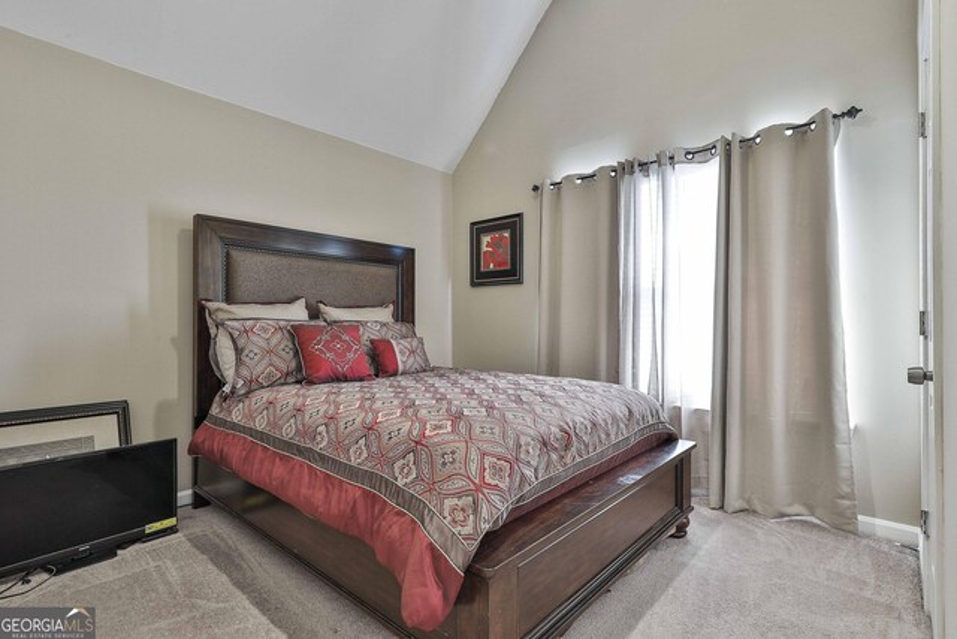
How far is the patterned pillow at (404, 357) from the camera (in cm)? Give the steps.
Endpoints: (374, 356), (427, 356)
Actual span ≈ 35.2 cm
Span in the image = 427 − 374 = 53 px
Focal length ≈ 470 px
Depth = focal length × actual span ÷ span in the image = 470 × 35.2 ÷ 53 = 312.2 cm
